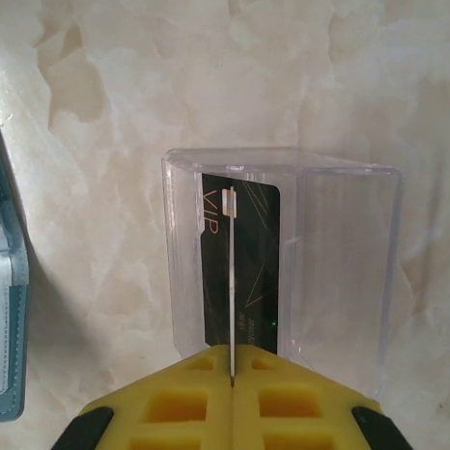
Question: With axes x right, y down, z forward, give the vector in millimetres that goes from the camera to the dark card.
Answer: (10, 16, 137)

